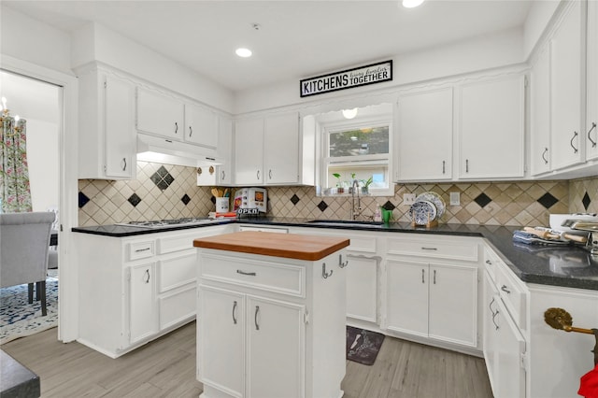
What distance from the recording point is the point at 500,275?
1476 mm

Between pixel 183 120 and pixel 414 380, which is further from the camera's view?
pixel 183 120

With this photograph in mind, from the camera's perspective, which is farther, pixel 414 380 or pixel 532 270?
pixel 414 380

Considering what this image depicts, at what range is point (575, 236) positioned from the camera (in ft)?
4.71

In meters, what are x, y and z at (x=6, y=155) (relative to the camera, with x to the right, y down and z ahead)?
(-4.62, -0.69, 4.43)

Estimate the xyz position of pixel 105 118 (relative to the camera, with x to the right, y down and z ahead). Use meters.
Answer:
(-1.59, -0.66, 2.31)

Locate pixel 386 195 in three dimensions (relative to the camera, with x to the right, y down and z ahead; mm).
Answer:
(946, -35, 3039)

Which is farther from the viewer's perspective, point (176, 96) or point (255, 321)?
point (176, 96)

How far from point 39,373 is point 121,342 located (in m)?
0.50

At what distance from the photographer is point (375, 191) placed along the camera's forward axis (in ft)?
10.5

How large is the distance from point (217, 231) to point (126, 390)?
152 cm

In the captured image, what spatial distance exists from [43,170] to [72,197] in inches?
146

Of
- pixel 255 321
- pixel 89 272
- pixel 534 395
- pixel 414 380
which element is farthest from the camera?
pixel 89 272

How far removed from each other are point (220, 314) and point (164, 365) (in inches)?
34.8

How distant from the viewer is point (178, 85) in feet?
9.53

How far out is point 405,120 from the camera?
2.68 m

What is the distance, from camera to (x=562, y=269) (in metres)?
1.07

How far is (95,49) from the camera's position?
2201 millimetres

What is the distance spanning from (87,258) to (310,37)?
8.64 feet

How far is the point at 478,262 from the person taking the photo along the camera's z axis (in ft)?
6.86

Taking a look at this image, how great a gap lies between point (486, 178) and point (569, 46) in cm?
111

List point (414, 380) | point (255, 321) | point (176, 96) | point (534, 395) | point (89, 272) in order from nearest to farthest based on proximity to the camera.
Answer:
point (534, 395) → point (255, 321) → point (414, 380) → point (89, 272) → point (176, 96)

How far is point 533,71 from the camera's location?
2148mm
